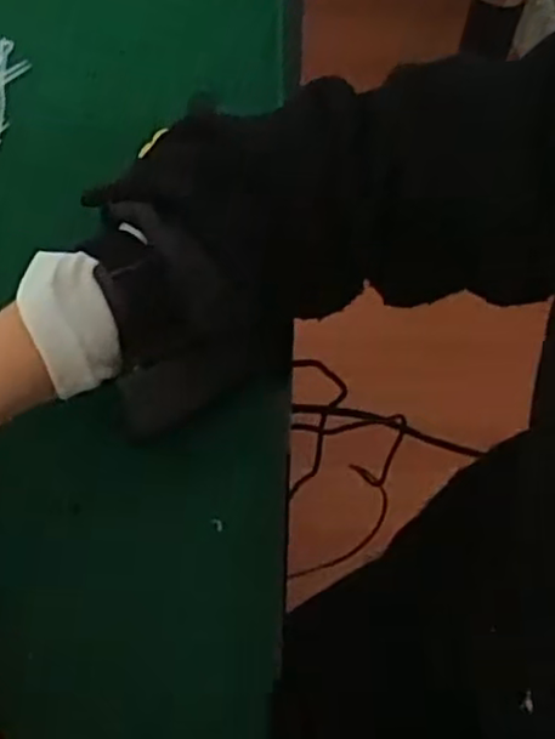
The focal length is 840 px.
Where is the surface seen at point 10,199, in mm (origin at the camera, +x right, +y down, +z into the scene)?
(-156, -99, 478)

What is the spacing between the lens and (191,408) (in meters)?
0.387

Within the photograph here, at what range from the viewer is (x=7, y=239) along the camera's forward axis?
46.6 centimetres

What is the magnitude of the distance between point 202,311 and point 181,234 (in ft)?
0.118

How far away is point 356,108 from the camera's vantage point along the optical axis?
0.426m

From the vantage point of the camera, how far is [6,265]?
1.508 feet

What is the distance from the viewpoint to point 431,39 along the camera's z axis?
1.620 meters

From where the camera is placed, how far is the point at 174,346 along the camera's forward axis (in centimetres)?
38.0

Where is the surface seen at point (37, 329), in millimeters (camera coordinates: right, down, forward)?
(-105, -18, 363)

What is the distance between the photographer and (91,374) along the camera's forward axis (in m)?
0.383

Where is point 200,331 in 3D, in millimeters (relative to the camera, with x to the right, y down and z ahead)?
(-35, -17, 382)

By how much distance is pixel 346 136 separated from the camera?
440 mm

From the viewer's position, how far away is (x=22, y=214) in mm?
474
